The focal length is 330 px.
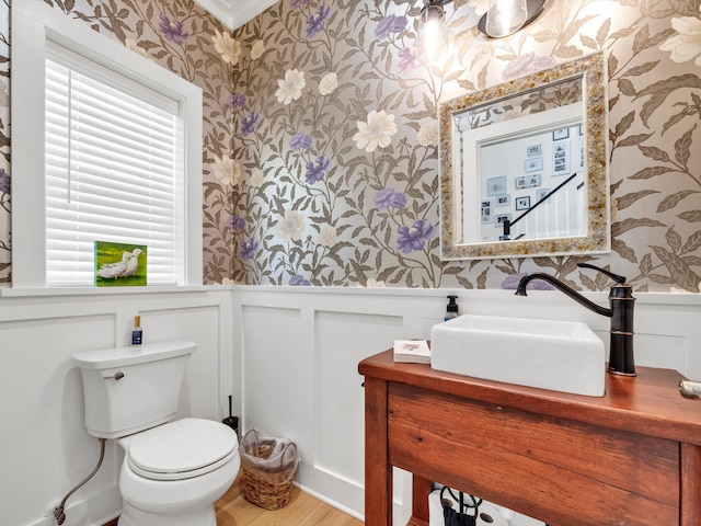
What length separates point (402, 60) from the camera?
139 cm

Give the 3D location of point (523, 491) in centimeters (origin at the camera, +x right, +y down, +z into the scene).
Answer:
(38, 50, 74)

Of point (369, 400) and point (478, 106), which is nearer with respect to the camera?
point (369, 400)

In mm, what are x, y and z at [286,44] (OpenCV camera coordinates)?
(-345, -1178, 1798)

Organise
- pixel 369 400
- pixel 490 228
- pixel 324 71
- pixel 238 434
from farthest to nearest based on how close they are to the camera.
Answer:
pixel 238 434 → pixel 324 71 → pixel 490 228 → pixel 369 400

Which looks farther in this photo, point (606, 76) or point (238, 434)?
point (238, 434)

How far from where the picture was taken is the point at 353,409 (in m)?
1.52

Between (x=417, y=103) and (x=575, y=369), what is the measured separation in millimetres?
1102

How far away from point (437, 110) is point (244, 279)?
1.37 m

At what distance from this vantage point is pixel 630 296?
2.83 ft

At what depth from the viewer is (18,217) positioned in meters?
1.23

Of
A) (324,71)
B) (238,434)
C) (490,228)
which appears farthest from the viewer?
(238,434)

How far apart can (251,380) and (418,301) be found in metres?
1.15

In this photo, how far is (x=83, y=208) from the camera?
4.81 ft

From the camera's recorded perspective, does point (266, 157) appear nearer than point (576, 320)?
No

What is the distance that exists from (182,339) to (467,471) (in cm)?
149

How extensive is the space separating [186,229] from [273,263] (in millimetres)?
492

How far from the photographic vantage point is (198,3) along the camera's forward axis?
184 centimetres

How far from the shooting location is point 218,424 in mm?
1420

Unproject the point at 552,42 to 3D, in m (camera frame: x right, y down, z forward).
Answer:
(0.66, -0.72, 1.09)

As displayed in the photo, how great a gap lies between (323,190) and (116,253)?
0.99m

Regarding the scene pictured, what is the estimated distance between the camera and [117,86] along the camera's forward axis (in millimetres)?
1576

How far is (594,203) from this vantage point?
1.03 m
